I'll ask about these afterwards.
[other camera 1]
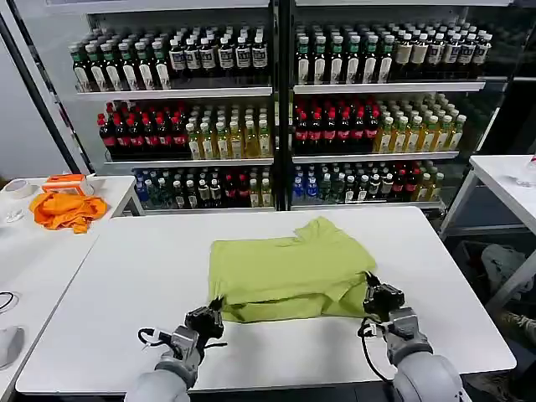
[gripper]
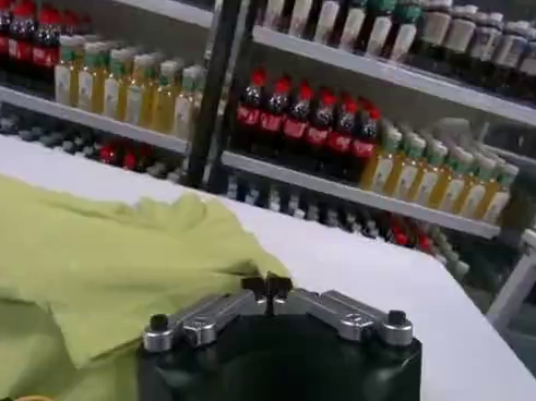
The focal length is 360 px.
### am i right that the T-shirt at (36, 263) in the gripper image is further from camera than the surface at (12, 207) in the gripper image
no

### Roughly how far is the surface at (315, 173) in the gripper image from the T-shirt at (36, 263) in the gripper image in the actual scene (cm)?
88.5

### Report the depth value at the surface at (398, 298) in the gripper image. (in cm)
46.5

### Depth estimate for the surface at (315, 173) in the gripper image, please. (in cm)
110.8

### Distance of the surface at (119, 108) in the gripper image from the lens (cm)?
107.9

